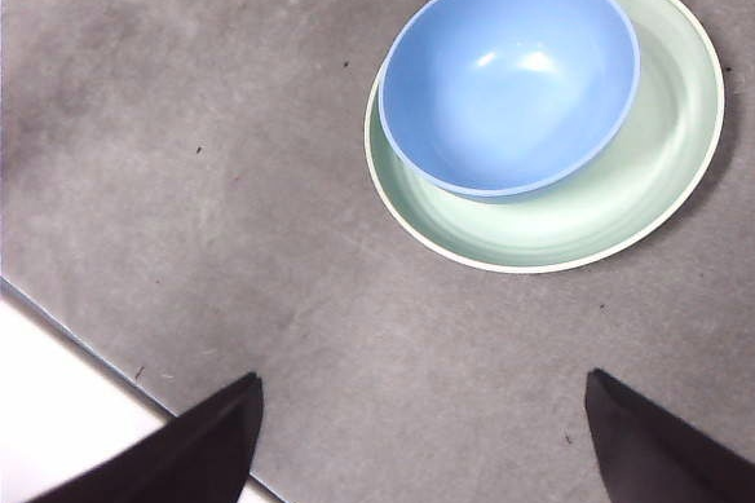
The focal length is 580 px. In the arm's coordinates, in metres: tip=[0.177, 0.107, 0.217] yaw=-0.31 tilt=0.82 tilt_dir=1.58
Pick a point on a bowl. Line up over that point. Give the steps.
Bowl: at (511, 78)
Going straight down, the gripper lands at: (542, 454)
Offset right in the image ≈ -0.004 m
Offset up in the image ≈ 0.230 m
Image right, in the arm's axes = (cos(yaw), sin(yaw)) = (cos(-0.31), sin(-0.31)) = (0.952, -0.305)
Image up, in the arm's axes = (-sin(yaw), cos(yaw)) = (0.305, 0.952)
Move = offset right · image right + offset up · image up = -0.004 · (0.952, -0.305) + 0.230 · (0.305, 0.952) = (0.066, 0.220) m
Target = tip + move = (0.177, 0.107) + (0.066, 0.220) = (0.243, 0.327) m
Distance to move = √(0.066² + 0.220²) = 0.230 m
Lined up before moving (within 0.02 m)? 0.230 ≥ 0.02, so no
